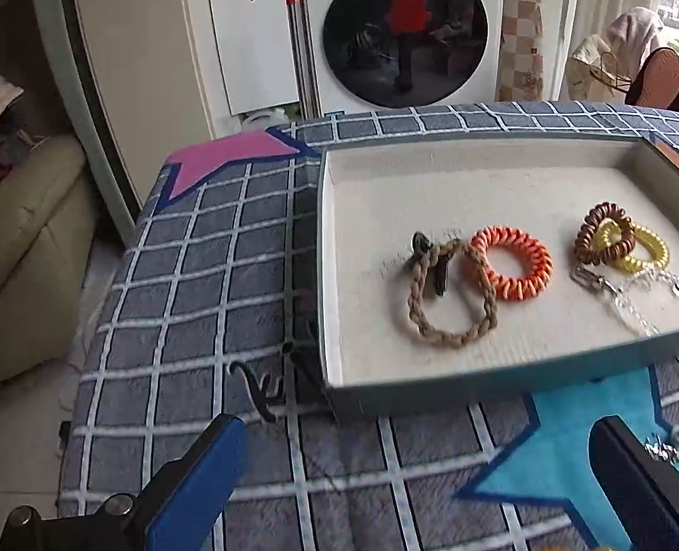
Depth check: is the surface at (236, 501) in front of the surface at (376, 213) from the camera's point of view? Return a boolean.
Answer:
true
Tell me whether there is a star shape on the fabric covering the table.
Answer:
Yes, there is.
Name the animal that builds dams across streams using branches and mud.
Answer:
The beaver
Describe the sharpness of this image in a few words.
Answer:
Somewhat soft and grainy
Camera distance of the checked cloth at pixel (348, 544) (millimetres)?
Answer:
~143 mm
Which one is more distant from the lens: the surface at (248, 38) or the surface at (355, 157)?
Answer:
the surface at (248, 38)
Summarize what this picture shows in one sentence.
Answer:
A shallow open box holding hair ties and bracelet-like items sits on a table covered with a grid-patterned cloth, with gripper fingers at the bottom edge.
How much more distant than the surface at (480, 310) is the surface at (118, 154) (millimetres)?
Answer:
~710 mm
